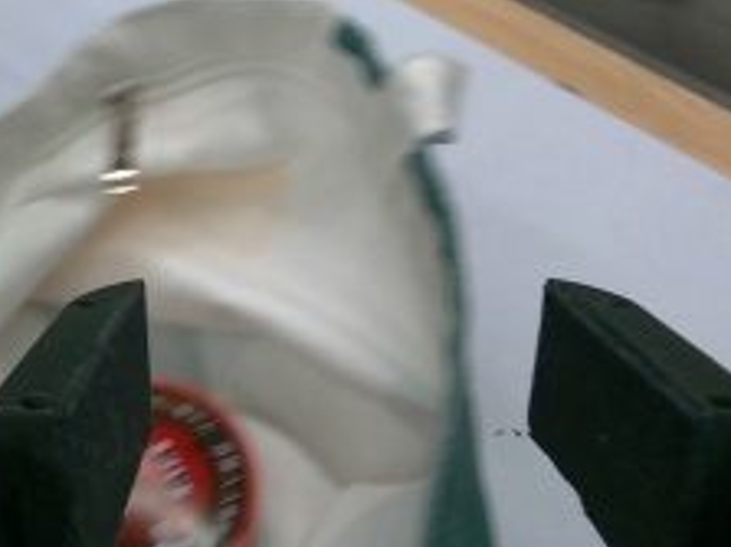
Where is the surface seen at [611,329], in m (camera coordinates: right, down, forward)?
(0.029, 0.007, 0.089)

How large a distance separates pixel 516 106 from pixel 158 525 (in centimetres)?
32.9

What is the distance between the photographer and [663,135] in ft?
1.545

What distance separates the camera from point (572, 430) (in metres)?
0.095

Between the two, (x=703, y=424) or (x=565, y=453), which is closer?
(x=703, y=424)

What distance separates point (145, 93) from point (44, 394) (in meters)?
0.176

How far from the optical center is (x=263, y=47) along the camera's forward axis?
226 millimetres

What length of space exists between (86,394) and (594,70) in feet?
1.596

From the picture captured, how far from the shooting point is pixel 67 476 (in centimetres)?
6.6

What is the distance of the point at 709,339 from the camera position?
35.2cm

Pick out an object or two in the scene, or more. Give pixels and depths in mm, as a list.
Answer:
- can (172, 525): 177 mm

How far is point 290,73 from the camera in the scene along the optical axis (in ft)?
0.756

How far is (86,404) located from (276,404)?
183 mm

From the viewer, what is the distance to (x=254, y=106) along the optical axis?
236mm

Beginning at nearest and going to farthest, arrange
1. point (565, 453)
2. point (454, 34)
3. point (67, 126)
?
point (565, 453)
point (67, 126)
point (454, 34)

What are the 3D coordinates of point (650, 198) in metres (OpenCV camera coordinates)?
(0.151, -0.040, 0.403)

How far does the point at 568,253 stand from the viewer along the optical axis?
0.367 m

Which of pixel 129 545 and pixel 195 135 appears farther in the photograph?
pixel 195 135
